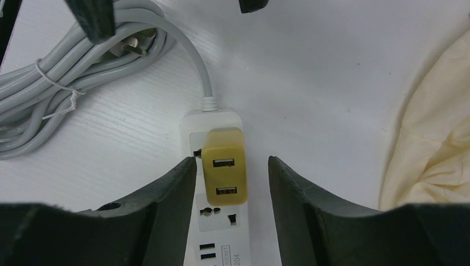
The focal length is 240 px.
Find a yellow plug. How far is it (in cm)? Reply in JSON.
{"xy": [222, 154], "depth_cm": 13.9}
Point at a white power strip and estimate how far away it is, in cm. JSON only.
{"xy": [218, 246], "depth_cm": 20.1}
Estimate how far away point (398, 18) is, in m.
0.215
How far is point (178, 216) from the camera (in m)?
0.101
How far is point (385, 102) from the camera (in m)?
0.228
